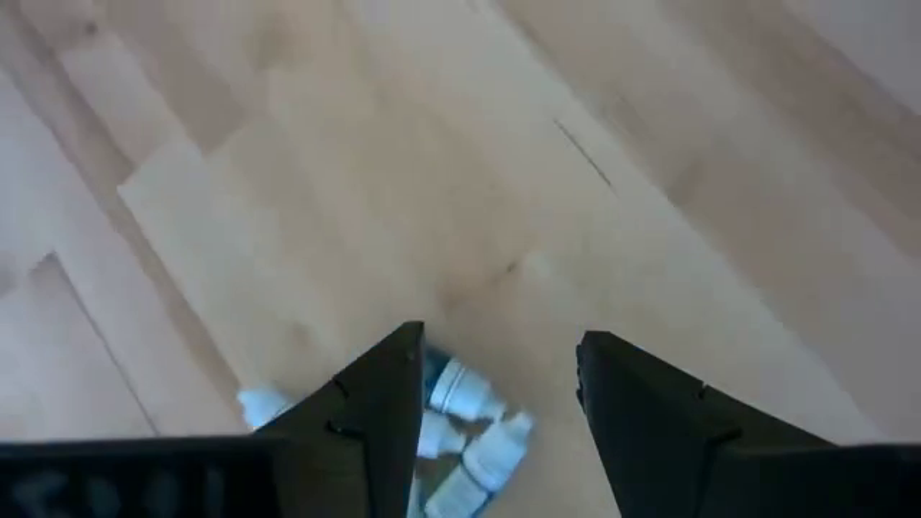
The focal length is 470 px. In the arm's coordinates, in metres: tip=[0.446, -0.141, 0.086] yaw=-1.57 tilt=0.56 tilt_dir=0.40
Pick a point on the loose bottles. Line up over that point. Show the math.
Loose bottles: at (464, 392)
Spot straight below the gripper: (536, 343)
Error right in the picture ≈ -0.026 m
Error up in the picture ≈ -0.017 m
Picture right, in the arm's axes = (cos(yaw), sin(yaw)) = (cos(-1.57), sin(-1.57)) = (0.001, -1.000)
Picture up, in the arm's axes = (-sin(yaw), cos(yaw)) = (1.000, 0.001)
Move = error right × picture right + error up × picture up = -0.026 × (0.001, -1.000) + (-0.017) × (1.000, 0.001) = (-0.017, 0.026) m
Goal = tip + move = (0.446, -0.141) + (-0.017, 0.026) = (0.429, -0.115) m
Length of the move = √((-0.017)² + 0.026²) = 0.031 m
Lined up before the move (within 0.02 m)? 0.031 ≥ 0.02, so no
